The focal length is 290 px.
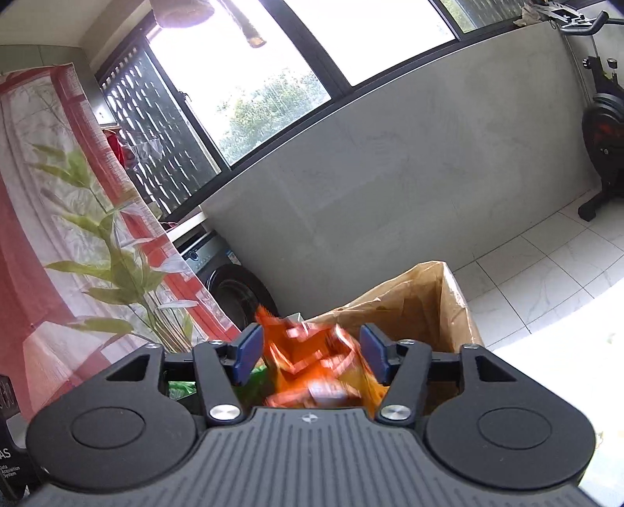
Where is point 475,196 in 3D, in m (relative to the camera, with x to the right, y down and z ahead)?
(0.814, -0.300, 1.248)

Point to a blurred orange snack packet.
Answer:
(319,366)

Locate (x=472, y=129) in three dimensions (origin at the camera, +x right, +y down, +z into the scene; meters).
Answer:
(0.761, -0.601, 1.118)

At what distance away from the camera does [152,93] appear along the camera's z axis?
1427 mm

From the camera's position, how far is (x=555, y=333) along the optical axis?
0.301 meters

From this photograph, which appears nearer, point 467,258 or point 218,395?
point 218,395

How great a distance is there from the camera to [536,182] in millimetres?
1147

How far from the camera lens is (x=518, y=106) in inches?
39.76

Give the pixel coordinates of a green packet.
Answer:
[179, 388]

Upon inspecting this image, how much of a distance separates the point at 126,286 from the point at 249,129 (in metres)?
1.111

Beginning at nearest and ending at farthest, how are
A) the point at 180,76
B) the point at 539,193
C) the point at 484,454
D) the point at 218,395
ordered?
the point at 484,454
the point at 218,395
the point at 539,193
the point at 180,76

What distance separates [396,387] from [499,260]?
4.917 feet

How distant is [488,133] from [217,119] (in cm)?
140.1

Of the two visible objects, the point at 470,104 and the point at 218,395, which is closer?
the point at 218,395

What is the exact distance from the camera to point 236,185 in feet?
4.598

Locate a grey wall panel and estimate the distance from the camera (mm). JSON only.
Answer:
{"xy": [390, 175], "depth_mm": 1277}

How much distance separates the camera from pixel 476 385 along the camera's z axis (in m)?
0.061

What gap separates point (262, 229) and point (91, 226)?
3.128 ft

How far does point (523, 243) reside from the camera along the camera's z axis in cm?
120.0

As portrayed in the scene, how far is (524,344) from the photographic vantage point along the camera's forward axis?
33.2 cm
